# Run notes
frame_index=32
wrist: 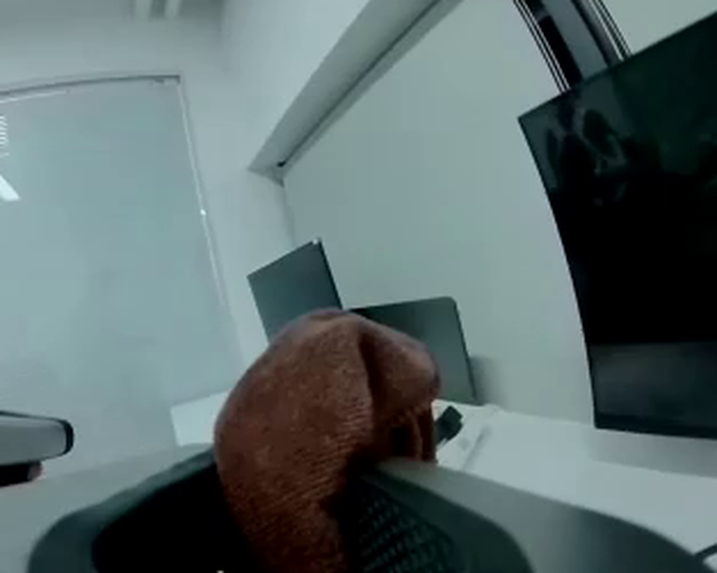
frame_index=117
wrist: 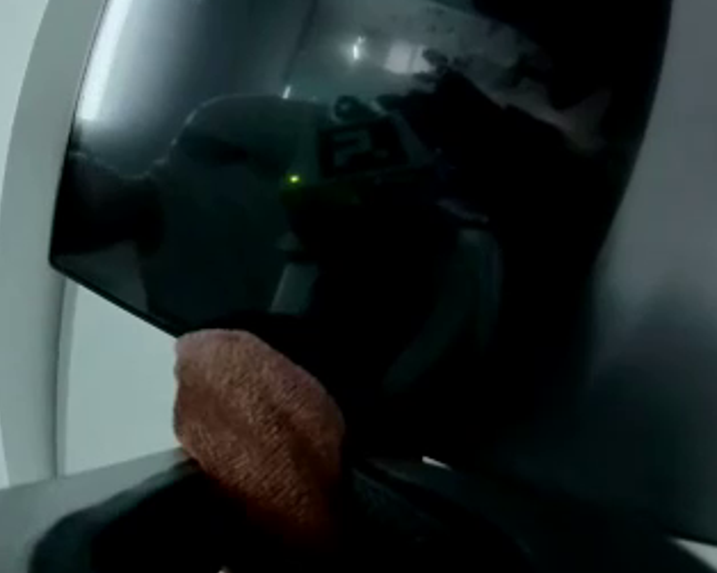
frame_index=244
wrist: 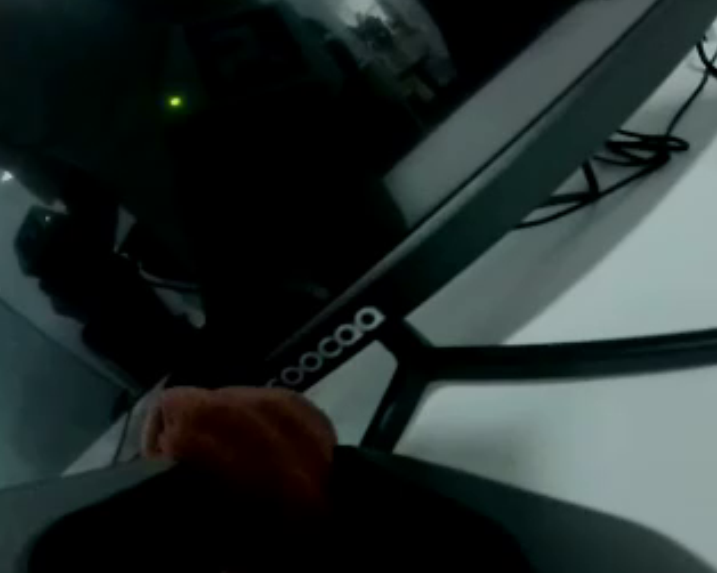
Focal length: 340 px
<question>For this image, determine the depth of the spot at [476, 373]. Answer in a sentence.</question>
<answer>The distance between the lens and the spot at [476, 373] is 18.0 centimetres.</answer>
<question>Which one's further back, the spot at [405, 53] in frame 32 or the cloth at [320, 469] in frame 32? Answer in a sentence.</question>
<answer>Comparing the cloth at [320, 469] in frame 32 and the spot at [405, 53] in frame 32, the more distant object is the spot at [405, 53] in frame 32.</answer>
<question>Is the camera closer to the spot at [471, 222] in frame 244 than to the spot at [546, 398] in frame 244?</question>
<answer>yes</answer>
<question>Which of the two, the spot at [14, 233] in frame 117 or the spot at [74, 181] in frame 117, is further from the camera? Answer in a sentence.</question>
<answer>Of the two, the spot at [14, 233] in frame 117 and the spot at [74, 181] in frame 117, the farther is the spot at [14, 233] in frame 117.</answer>
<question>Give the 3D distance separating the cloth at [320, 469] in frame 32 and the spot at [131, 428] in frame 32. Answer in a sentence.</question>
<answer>Between the cloth at [320, 469] in frame 32 and the spot at [131, 428] in frame 32, the distance is 160.2 centimetres.</answer>
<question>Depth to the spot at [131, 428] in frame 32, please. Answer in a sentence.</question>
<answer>The camera is separated from the spot at [131, 428] in frame 32 by 123.7 centimetres.</answer>
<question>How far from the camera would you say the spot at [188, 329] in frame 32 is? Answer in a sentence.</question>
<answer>The range from the camera to the spot at [188, 329] in frame 32 is 142.2 centimetres.</answer>
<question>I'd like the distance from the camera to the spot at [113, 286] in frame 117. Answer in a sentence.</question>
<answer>The spot at [113, 286] in frame 117 lies at roughly 10.5 centimetres from the camera.</answer>
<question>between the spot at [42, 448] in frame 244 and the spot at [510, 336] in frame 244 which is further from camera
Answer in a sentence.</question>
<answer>Out of the spot at [42, 448] in frame 244 and the spot at [510, 336] in frame 244, the one further from the camera is the spot at [510, 336] in frame 244.</answer>
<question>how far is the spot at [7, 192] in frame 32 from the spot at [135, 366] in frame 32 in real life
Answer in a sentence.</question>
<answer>The distance separating the spot at [135, 366] in frame 32 and the spot at [7, 192] in frame 32 is roughly 100.6 centimetres.</answer>
